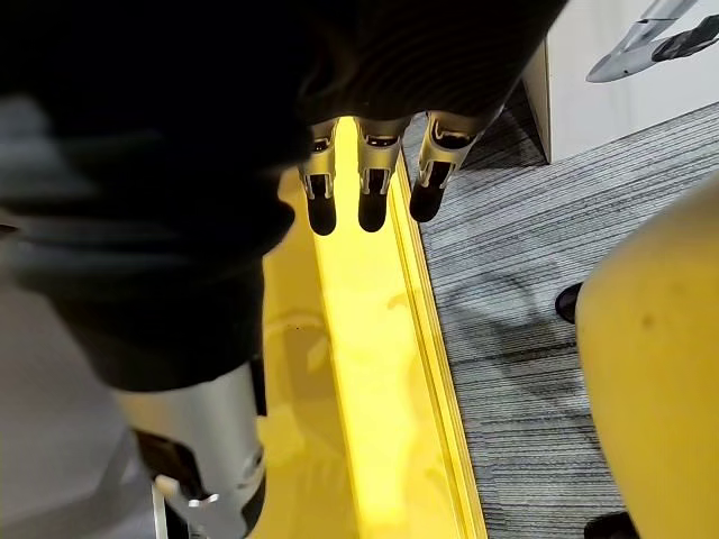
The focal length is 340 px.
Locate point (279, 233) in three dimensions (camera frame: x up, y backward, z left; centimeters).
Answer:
(0.9, -5.9, 1.3)

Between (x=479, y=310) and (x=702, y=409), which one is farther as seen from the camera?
(x=479, y=310)

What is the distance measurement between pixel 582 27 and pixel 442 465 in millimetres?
432

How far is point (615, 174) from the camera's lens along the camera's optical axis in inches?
18.14

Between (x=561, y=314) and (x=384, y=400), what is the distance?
29.4 cm

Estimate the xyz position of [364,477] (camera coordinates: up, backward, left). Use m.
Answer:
(-0.236, -0.406, -0.017)

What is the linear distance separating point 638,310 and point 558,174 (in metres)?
0.43

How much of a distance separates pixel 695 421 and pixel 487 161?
1.655ft

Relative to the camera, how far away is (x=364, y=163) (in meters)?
0.14

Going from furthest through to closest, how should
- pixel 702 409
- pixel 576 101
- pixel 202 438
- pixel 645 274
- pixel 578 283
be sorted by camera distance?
pixel 578 283 > pixel 576 101 > pixel 645 274 > pixel 702 409 > pixel 202 438

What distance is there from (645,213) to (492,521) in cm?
50.5

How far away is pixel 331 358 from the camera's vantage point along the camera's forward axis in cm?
44.2

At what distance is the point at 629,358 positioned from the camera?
0.461ft

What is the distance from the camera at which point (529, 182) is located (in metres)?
0.51

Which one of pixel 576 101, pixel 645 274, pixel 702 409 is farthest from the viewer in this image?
pixel 576 101

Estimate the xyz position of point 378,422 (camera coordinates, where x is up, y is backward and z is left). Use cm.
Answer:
(-16.6, -40.0, -3.3)

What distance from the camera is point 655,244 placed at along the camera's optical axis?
140 mm

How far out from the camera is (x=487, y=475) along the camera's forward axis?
52.9 centimetres

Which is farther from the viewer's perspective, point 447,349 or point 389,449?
point 447,349

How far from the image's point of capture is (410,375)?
0.39m

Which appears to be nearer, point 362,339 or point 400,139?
point 400,139

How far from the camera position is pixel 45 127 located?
39 millimetres

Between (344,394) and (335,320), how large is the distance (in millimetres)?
95
